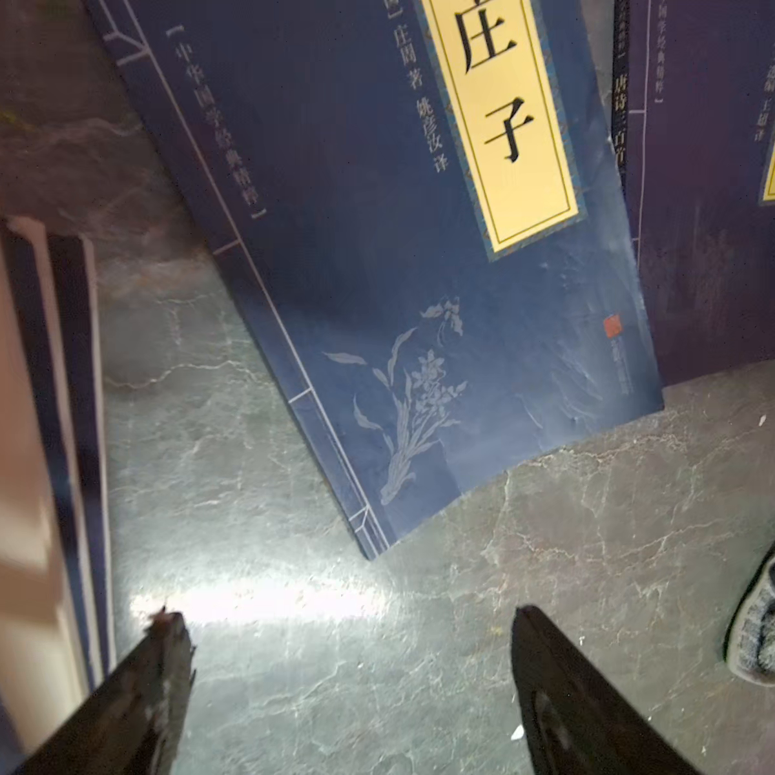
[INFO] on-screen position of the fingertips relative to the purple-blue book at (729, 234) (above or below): below
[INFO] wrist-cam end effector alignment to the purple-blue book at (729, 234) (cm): right 19.0, then up 5.3
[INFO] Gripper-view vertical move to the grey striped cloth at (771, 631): down
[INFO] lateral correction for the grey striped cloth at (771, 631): right
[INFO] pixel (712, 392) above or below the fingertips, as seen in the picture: above
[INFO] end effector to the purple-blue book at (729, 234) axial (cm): 16.4
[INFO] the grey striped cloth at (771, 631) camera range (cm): 32.3
